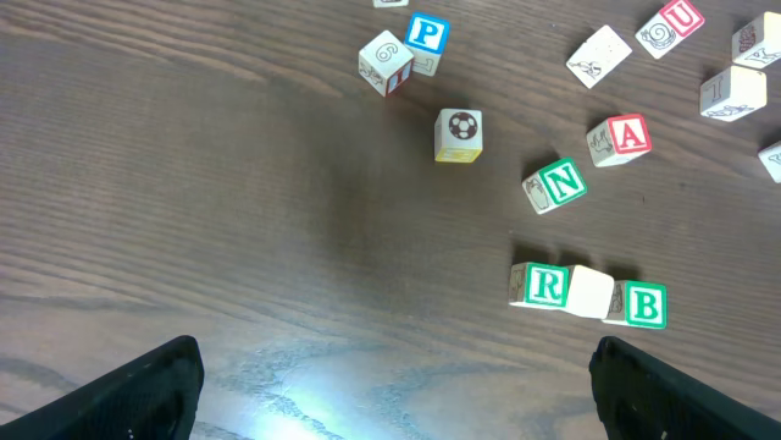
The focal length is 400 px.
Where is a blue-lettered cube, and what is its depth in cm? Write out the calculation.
Pixel: (427, 31)
Edge pixels: (405, 39), (444, 49)
Apparent span = √((444 − 405)² + (49 − 39)²) = 40 px
True span ≈ 3.0 cm
Distance from the camera = focal length × true span ÷ apparent span = 400 × 3.0 ÷ 40 = 30.0 cm
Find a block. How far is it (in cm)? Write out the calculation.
Pixel: (601, 54)
Edge pixels: (584, 43), (611, 70)
Apparent span = √((611 − 584)² + (70 − 43)²) = 38 px
True span ≈ 3.1 cm
Distance from the camera = focal length × true span ÷ apparent span = 400 × 3.1 ÷ 38 = 32.6 cm
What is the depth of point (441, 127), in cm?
28.7
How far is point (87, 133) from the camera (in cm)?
29.2
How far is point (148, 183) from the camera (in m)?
0.289
